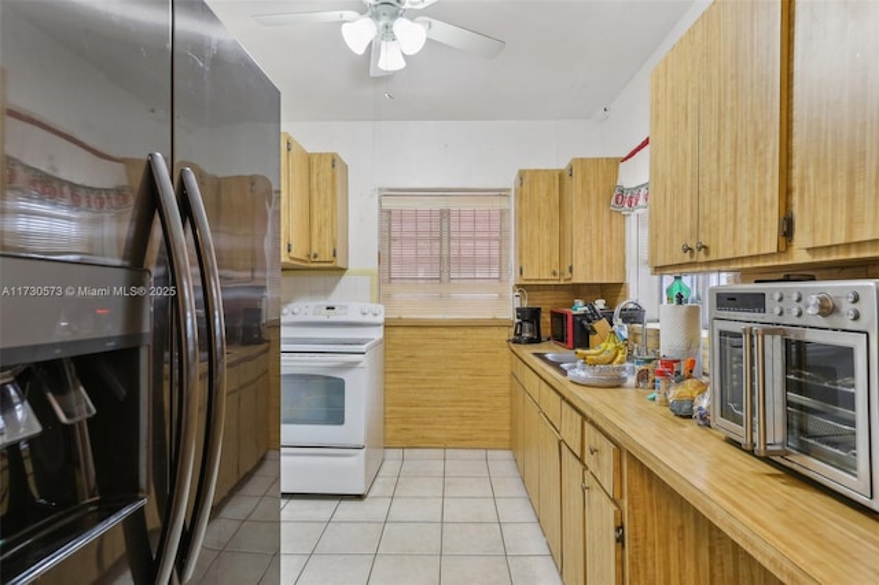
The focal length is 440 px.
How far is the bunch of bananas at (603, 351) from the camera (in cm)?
193.0
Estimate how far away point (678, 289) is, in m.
1.969
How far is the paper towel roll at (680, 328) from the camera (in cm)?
168.7
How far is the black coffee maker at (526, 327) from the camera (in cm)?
325.2
